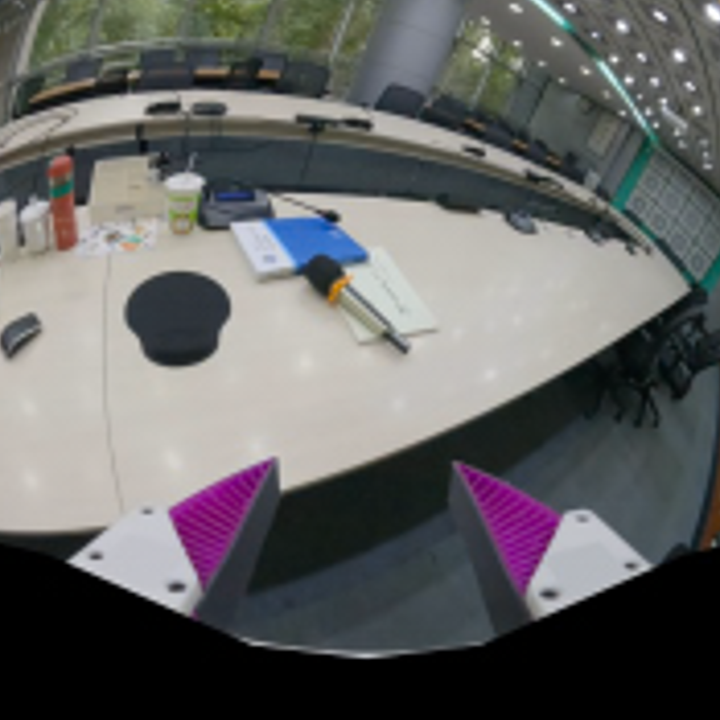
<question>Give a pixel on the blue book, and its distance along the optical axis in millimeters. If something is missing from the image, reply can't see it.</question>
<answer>(x=306, y=244), 818 millimeters</answer>
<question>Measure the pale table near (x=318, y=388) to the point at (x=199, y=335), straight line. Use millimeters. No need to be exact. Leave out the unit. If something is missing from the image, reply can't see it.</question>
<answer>227</answer>
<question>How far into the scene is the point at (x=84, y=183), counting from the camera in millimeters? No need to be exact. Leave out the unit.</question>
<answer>1385</answer>
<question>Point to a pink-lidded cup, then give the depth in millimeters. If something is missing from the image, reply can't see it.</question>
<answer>can't see it</answer>
